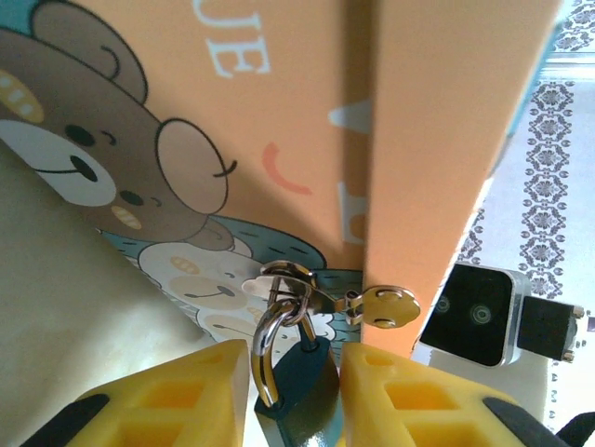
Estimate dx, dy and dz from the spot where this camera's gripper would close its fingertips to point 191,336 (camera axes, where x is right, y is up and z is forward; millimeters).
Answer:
(-40, -9, 49)

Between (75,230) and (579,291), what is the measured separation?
781mm

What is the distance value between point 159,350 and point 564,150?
0.80m

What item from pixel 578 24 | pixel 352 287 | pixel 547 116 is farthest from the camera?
pixel 547 116

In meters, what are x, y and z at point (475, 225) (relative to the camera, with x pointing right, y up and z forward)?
(0.347, 0.001, 0.685)

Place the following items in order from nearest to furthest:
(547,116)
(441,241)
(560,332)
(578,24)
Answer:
1. (441,241)
2. (560,332)
3. (578,24)
4. (547,116)

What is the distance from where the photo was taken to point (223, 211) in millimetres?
70

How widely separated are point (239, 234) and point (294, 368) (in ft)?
0.12

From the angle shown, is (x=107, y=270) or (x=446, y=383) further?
(x=107, y=270)

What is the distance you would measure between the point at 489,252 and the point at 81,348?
716mm

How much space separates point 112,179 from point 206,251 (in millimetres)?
26

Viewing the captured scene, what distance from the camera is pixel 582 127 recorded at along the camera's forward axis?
2.201ft

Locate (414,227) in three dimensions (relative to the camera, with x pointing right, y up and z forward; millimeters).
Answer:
(21, 0, 62)

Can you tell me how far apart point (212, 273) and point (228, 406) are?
3.4cm

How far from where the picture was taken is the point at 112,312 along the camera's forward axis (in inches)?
3.91

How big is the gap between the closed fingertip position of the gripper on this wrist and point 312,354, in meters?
0.006

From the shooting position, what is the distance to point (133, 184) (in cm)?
6.8

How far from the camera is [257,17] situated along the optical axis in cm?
3.9

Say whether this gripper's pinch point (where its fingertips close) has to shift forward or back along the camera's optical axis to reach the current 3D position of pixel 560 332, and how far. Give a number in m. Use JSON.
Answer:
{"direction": "forward", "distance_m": 0.052}

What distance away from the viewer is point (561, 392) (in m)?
0.58

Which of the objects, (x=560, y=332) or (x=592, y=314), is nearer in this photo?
(x=560, y=332)

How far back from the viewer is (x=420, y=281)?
0.08m

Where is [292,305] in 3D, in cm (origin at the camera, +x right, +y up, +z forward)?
(0.0, -1.8, 8.4)

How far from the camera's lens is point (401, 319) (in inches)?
3.53

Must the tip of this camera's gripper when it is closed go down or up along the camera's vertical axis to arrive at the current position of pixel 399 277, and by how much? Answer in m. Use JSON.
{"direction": "up", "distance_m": 0.024}

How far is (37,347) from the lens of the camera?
0.256 feet

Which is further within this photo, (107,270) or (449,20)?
(107,270)
